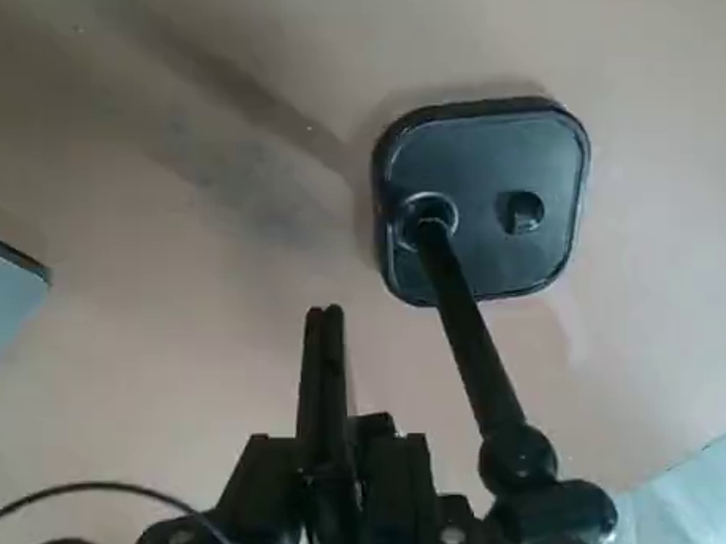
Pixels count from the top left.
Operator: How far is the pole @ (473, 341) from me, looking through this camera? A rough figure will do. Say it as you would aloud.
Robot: twenty-seven centimetres
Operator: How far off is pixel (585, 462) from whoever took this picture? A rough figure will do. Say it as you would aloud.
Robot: fifty-six centimetres
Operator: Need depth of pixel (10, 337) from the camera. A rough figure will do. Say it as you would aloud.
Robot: thirty-seven centimetres
